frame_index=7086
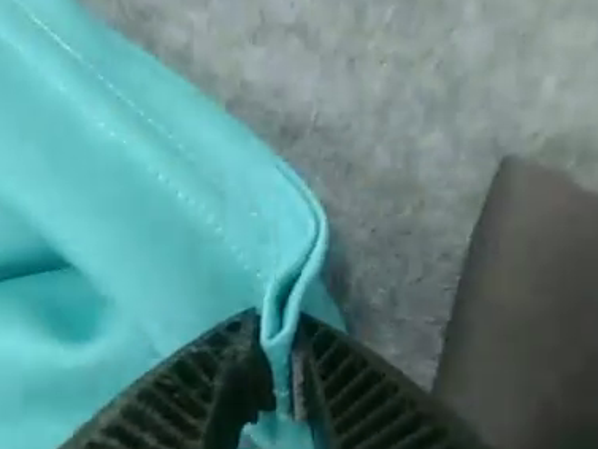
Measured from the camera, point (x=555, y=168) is 152mm away.
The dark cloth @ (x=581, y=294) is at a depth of 127mm.
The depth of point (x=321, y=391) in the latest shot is 109mm.
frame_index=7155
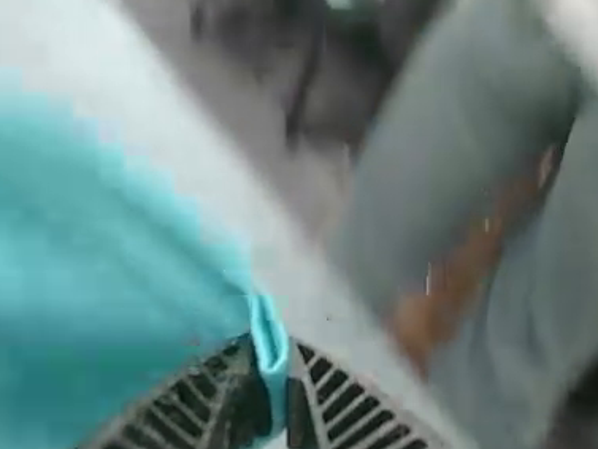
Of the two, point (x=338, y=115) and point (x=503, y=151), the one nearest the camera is point (x=503, y=151).
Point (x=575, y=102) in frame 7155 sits 612mm from the camera.
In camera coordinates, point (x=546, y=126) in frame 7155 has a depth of 636mm.
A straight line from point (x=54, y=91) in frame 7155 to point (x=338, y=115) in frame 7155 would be 1749mm long.
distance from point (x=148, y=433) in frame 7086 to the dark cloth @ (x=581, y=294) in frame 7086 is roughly 78mm
